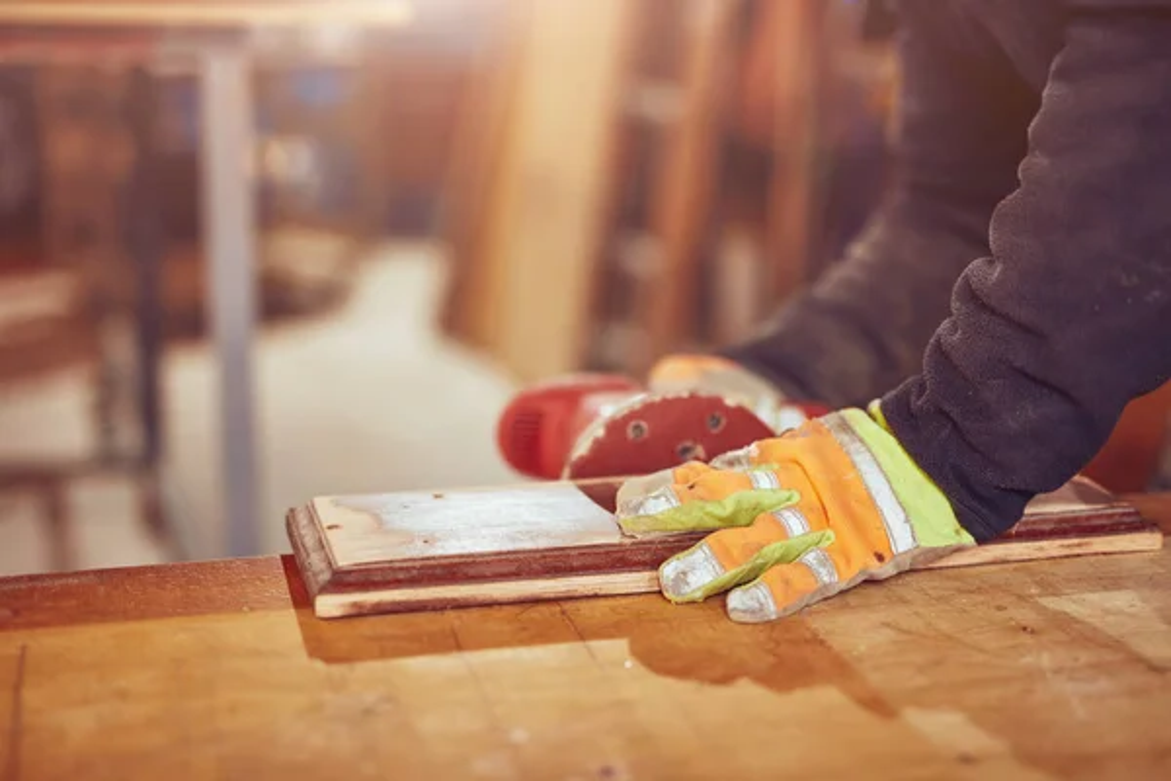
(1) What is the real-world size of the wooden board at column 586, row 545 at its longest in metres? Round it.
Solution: 0.6 m
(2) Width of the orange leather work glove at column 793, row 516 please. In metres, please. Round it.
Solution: 0.1 m
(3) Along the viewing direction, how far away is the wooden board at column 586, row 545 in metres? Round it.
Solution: 1.4 m
